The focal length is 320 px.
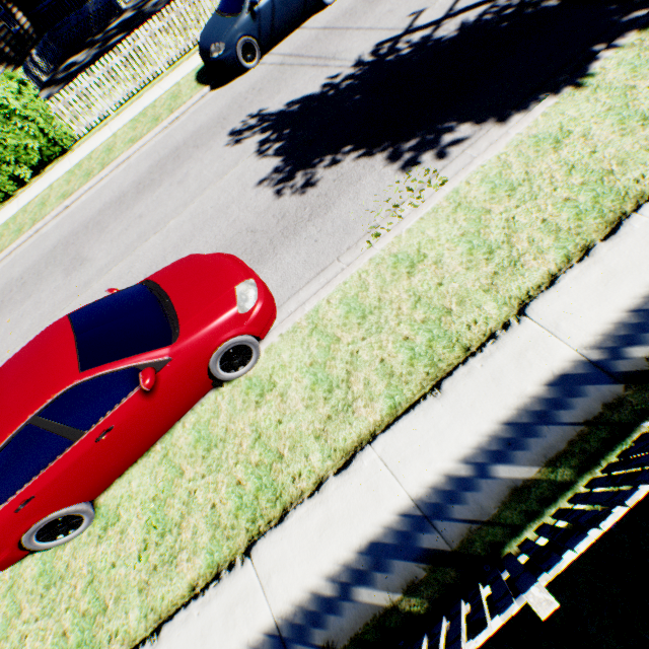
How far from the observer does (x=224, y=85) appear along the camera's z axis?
382 inches

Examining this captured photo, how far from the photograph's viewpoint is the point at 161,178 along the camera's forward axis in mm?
8375

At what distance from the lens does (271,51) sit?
9633 mm

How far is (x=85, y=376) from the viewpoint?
350 cm

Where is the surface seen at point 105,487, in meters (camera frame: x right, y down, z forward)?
(-2.85, 2.12, 4.23)

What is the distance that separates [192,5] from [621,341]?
15.9 meters

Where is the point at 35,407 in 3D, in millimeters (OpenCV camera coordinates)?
(-3030, 868, 3408)

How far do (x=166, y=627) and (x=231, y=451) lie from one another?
1820mm

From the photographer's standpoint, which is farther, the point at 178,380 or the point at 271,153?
the point at 271,153

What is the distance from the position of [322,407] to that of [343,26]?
10.1m

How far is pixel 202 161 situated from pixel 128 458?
274 inches

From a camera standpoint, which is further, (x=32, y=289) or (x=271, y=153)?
(x=32, y=289)

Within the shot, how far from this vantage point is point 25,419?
11.1ft

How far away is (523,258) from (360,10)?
30.0 feet

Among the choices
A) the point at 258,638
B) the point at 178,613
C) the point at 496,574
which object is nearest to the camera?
the point at 496,574

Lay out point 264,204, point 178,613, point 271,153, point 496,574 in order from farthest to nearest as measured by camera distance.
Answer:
point 271,153 → point 264,204 → point 178,613 → point 496,574

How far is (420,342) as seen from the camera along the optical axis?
3898 millimetres

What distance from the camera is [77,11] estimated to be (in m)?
19.8

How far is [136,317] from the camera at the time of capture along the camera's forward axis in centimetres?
409

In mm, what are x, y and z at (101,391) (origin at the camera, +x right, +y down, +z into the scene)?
(-2468, 748, 3598)

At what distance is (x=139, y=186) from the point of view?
8.65 metres

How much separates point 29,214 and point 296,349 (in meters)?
11.2

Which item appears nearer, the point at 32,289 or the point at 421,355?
the point at 421,355
